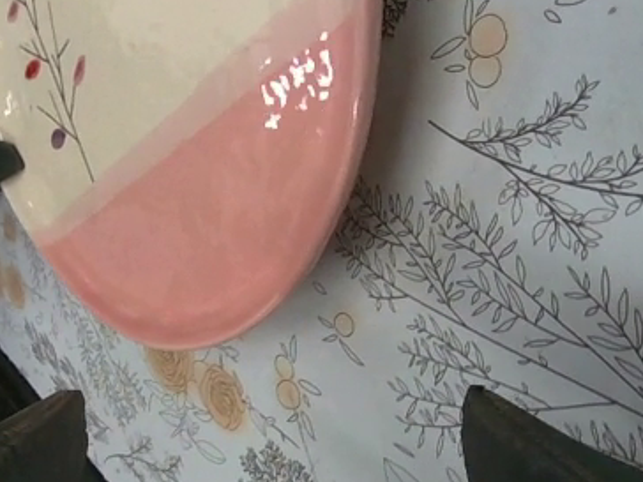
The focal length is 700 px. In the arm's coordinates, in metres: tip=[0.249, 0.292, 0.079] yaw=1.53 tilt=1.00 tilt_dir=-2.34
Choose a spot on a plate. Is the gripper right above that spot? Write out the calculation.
Plate: pixel (166, 45)
Where the gripper would land: (452, 345)
Error right in the image ≈ -0.079 m
Error up in the image ≈ 0.080 m
Image right, in the arm's axes = (cos(yaw), sin(yaw)) = (cos(1.53), sin(1.53)) = (0.041, 0.999)
Image up, in the arm's axes = (-sin(yaw), cos(yaw)) = (-0.999, 0.041)
Move = error right × image right + error up × image up = -0.079 × (0.041, 0.999) + 0.080 × (-0.999, 0.041) = (-0.083, -0.076) m
Goal = tip + move = (0.249, 0.292) + (-0.083, -0.076) = (0.166, 0.216) m
Distance to move = √((-0.083)² + (-0.076)²) = 0.113 m
Lined up (within 0.02 m)? 0.113 ≥ 0.02, so no
